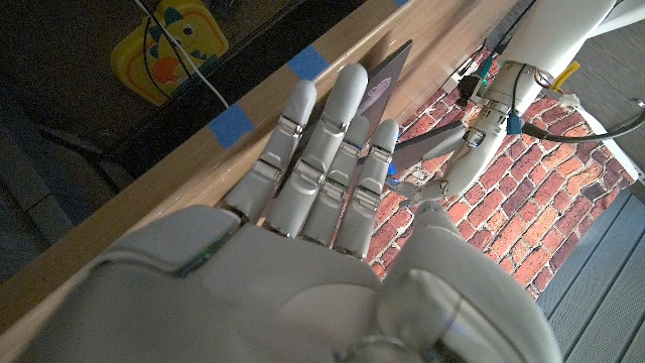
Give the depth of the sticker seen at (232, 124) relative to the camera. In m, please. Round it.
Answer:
Around 0.14 m.
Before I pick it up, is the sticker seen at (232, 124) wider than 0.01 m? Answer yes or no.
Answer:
Yes.
